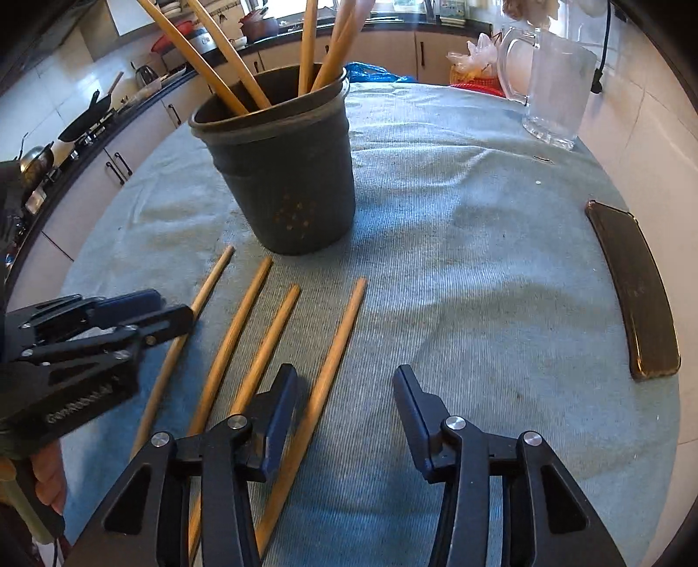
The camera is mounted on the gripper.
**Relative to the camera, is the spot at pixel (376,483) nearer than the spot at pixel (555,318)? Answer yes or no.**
Yes.

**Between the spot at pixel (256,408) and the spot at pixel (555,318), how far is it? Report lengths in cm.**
Roughly 16.5 cm.

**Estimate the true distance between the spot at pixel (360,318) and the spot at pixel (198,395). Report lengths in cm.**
Roughly 10.6 cm.

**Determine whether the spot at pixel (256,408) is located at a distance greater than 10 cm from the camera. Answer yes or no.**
No.

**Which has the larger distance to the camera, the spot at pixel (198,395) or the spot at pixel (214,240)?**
The spot at pixel (214,240).

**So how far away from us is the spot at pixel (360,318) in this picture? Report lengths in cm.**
Roughly 14.4 cm.

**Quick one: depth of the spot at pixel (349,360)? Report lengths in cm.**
Roughly 13.4 cm.

